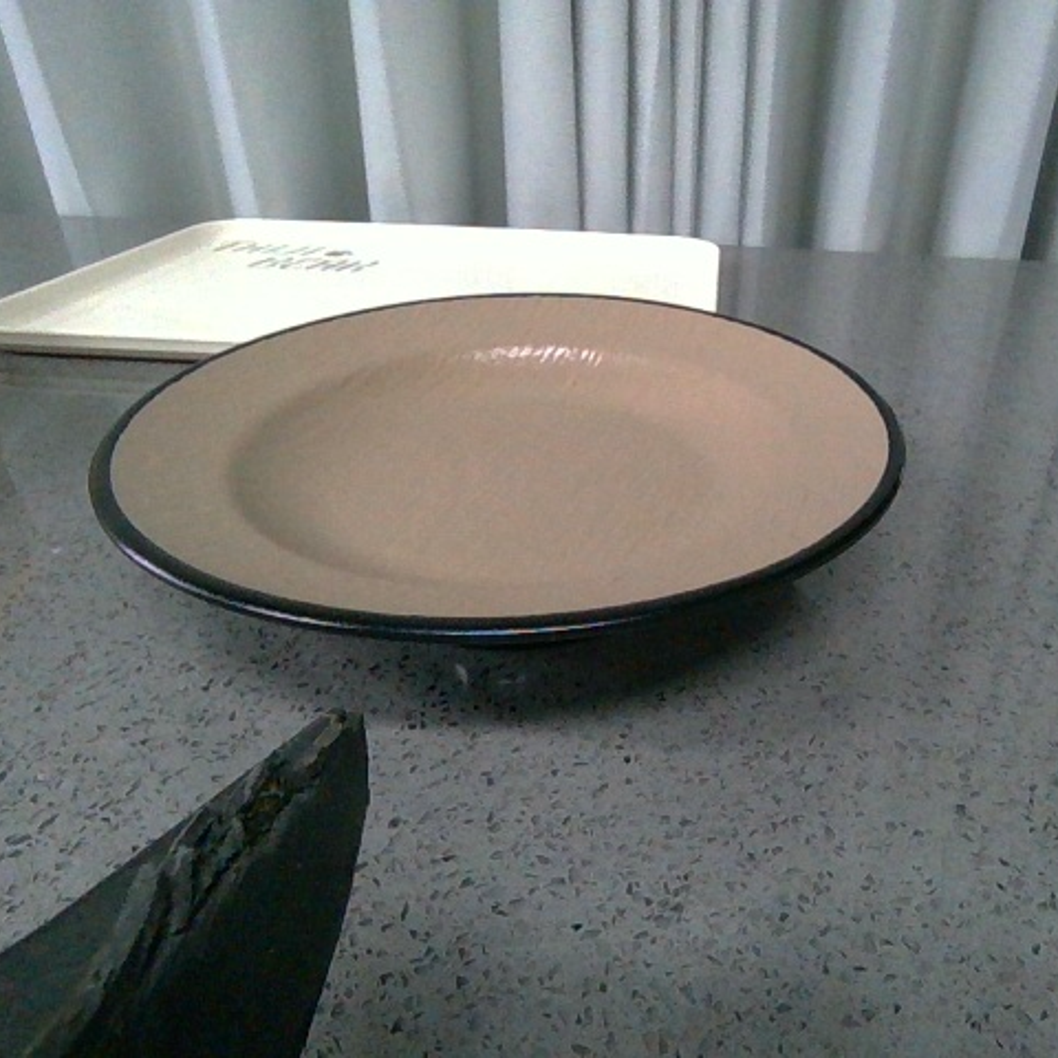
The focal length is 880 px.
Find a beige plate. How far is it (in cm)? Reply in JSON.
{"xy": [503, 452], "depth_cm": 30.3}
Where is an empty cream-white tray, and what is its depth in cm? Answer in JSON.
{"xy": [128, 298], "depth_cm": 52.2}
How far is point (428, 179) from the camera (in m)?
0.681
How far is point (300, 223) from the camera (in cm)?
68.0
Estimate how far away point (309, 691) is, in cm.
22.1
